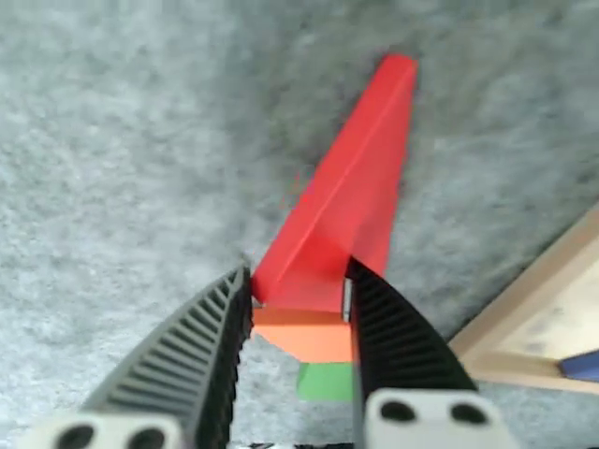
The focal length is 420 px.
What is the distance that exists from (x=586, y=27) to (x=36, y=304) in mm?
175

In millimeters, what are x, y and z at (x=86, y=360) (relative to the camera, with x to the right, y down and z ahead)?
(-85, 54, 171)

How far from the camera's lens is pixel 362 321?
10.0 cm

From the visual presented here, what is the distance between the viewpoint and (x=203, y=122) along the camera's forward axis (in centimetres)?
10.0

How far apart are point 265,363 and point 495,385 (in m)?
0.12

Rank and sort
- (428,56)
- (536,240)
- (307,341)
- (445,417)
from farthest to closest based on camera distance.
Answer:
(307,341)
(536,240)
(428,56)
(445,417)

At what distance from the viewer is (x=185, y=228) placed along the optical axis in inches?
4.88

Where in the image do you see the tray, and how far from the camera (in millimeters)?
(524, 323), 167 millimeters

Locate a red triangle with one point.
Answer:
[348, 201]

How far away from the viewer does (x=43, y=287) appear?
0.14 m

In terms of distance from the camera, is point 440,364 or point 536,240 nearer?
point 440,364

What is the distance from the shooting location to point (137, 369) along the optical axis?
0.09m

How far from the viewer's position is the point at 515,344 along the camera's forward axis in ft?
0.60

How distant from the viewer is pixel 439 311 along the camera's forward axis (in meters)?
0.17

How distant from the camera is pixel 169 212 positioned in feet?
0.39

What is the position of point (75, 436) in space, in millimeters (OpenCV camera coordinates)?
(-37, 35, 70)

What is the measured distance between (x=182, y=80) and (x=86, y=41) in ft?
0.07

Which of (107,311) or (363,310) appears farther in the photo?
(107,311)

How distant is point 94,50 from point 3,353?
13.5 centimetres
